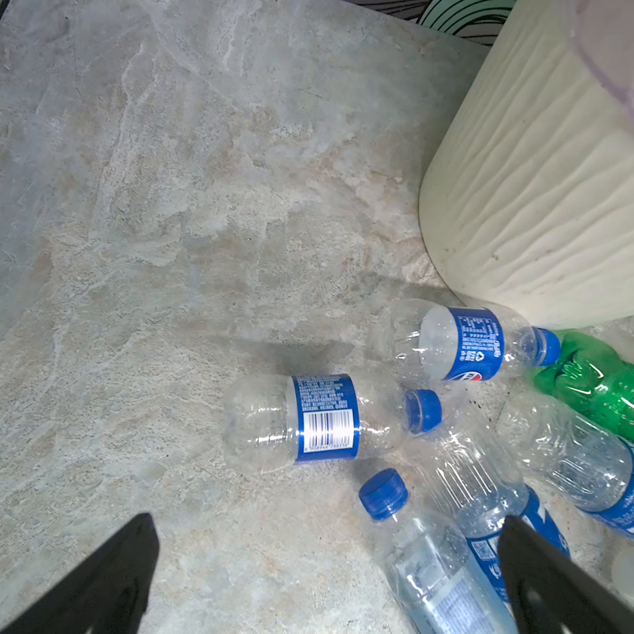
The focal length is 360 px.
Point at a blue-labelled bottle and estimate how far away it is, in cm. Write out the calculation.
Location: (448, 602)
Edges: (390, 587), (465, 542)
Apparent size = sqrt((465 - 390)^2 + (587 - 542)^2) = 87 px
Actual size ≈ 5.6 cm
Depth = focal length * actual size / apparent size = 360 * 5.6 / 87 = 23.2 cm
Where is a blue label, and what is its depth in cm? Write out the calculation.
Location: (325, 394)
Edges: (298, 419), (358, 416)
Apparent size = sqrt((358 - 298)^2 + (419 - 416)^2) = 60 px
Actual size ≈ 4.0 cm
Depth = focal length * actual size / apparent size = 360 * 4.0 / 60 = 24.0 cm
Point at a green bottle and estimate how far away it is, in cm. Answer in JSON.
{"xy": [632, 403], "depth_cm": 28.0}
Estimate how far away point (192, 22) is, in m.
0.36
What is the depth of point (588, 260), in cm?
21.8
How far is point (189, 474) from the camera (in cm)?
25.9
